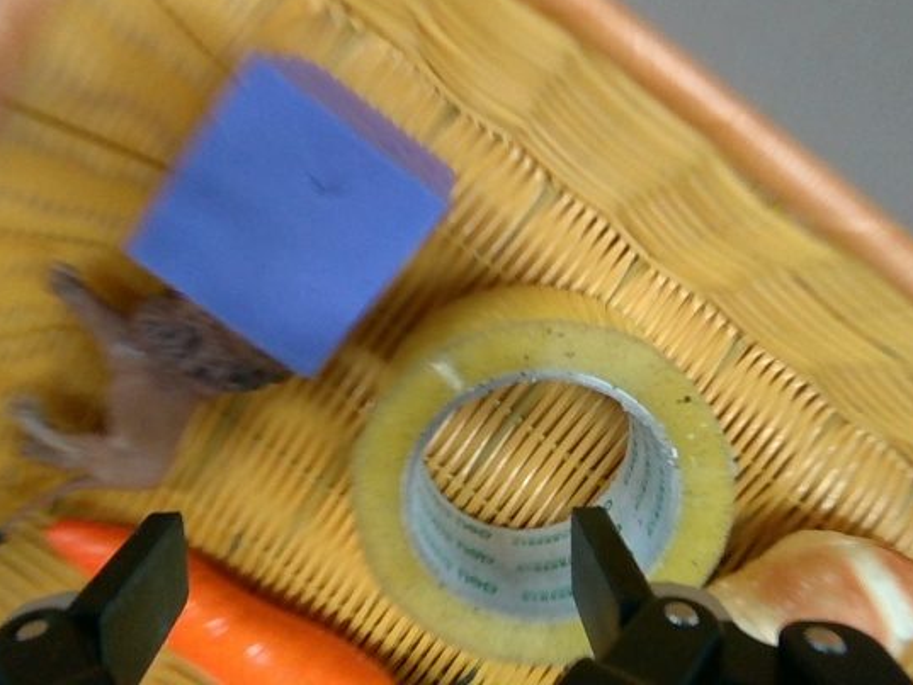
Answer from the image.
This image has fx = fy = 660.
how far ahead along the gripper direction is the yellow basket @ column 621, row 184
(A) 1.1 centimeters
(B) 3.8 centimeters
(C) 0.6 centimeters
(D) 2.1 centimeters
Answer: B
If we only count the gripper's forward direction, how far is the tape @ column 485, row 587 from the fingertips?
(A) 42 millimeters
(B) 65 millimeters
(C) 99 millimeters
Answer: A
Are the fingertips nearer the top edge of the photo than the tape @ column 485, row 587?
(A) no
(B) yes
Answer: B
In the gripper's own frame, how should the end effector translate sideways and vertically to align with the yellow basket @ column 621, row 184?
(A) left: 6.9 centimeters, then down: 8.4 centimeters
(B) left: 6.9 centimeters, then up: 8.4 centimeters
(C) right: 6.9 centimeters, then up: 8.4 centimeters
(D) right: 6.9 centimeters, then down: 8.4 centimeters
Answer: C
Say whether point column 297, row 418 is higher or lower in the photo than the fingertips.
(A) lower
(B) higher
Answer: B
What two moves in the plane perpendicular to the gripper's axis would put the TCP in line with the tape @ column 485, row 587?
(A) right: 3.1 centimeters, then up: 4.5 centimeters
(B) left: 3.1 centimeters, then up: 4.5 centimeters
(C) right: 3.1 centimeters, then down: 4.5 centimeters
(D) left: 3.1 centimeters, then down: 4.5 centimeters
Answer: C
